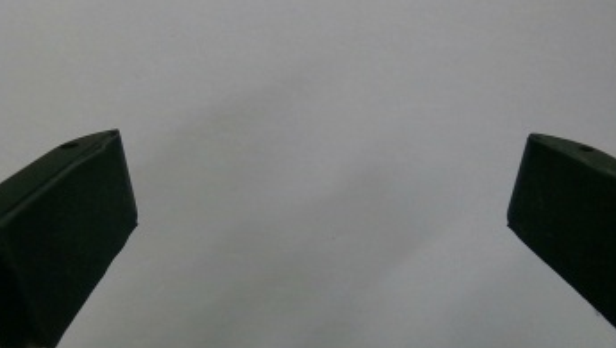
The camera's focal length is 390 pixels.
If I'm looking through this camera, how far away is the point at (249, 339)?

14.5 cm.

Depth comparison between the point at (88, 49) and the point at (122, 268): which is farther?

The point at (88, 49).

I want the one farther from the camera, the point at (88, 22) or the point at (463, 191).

The point at (88, 22).

